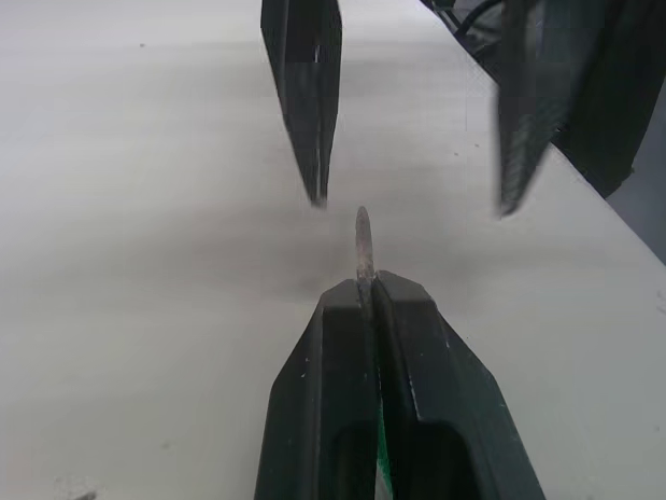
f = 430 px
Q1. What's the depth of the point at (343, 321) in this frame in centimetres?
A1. 7.0 cm

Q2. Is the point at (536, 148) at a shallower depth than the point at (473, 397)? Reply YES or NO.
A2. NO

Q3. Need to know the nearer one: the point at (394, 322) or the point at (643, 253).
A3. the point at (394, 322)

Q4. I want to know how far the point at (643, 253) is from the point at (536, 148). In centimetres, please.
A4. 8.9 cm

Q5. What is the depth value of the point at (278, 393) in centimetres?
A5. 6.6 cm

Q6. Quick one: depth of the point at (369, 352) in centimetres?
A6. 6.7 cm

